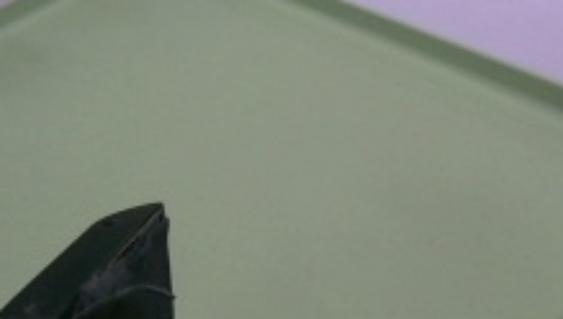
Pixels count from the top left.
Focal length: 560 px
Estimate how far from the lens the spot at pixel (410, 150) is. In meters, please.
0.244 m

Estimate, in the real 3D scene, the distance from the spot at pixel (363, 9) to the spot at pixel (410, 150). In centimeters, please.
10.3 cm

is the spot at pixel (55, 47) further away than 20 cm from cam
Yes

